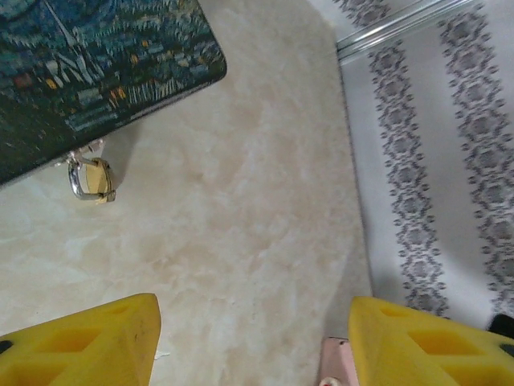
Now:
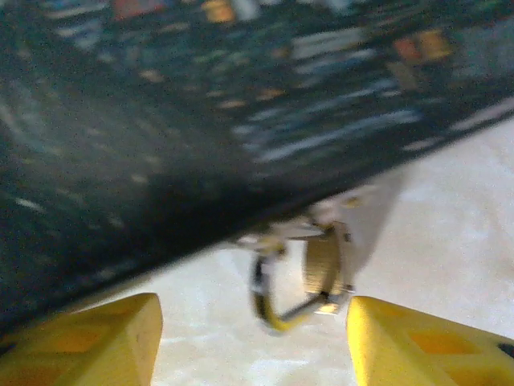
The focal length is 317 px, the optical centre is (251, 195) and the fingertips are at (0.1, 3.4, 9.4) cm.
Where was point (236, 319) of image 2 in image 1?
[50, 221]
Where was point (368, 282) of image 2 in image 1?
[124, 190]
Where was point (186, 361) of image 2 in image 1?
[21, 249]
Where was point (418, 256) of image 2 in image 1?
[148, 175]
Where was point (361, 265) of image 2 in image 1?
[119, 182]
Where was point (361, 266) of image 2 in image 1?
[120, 182]
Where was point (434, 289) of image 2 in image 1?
[158, 190]
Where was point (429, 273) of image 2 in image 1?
[154, 183]
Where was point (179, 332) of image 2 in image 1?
[13, 234]
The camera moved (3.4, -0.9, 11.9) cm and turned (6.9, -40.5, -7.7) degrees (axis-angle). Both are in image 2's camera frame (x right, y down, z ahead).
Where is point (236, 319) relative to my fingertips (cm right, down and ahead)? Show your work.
In image 1: (50, 221)
Lens distortion: small
Corrected for the turn = (50, 221) rotated by (-6.9, 40.5, 7.7) degrees = (291, 245)
Disparity in y = 245 - 319 = -74 px
Pixels from centre = 245 - 195 = 50 px
Depth = (focal length * move down - pixels from centre * move ahead) / disparity = (317 * (-0.9) - 50 * 11.9) / (-74) = (-285.3 - 595) / (-74) = -880.3 / (-74) = 11.9 cm
Right of the camera = (x - centre x) * depth / focal length = (236 - 251) * 11.9 / 317 = -0.6 cm
Down from the camera = (y - centre y) * depth / focal length = (319 - 195) * 11.9 / 317 = 4.7 cm
From the fingertips = (right, down, depth) - fingertips = (-0.6, 4.7, 11.9) - (0.1, 3.4, 9.4) = (-0.7, 1.3, 2.5) cm
Between the fingers? no
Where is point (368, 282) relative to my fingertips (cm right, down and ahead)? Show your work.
In image 1: (124, 190)
Lens distortion: small
Corrected for the turn = (124, 190) rotated by (-6.9, 40.5, 7.7) degrees = (357, 228)
Disparity in y = 228 - 282 = -54 px
Pixels from centre = 228 - 195 = 33 px
Depth = (focal length * move down - pixels from centre * move ahead) / disparity = (317 * (-0.9) - 33 * 11.9) / (-54) = (-285.3 - 392.7) / (-54) = -678 / (-54) = 12.6 cm
Right of the camera = (x - centre x) * depth / focal length = (368 - 251) * 12.6 / 317 = 4.7 cm
Down from the camera = (y - centre y) * depth / focal length = (282 - 195) * 12.6 / 317 = 3.5 cm
From the fingertips = (right, down, depth) - fingertips = (4.7, 3.5, 12.6) - (0.1, 3.4, 9.4) = (4.6, 0.1, 3.2) cm
Between the fingers? no
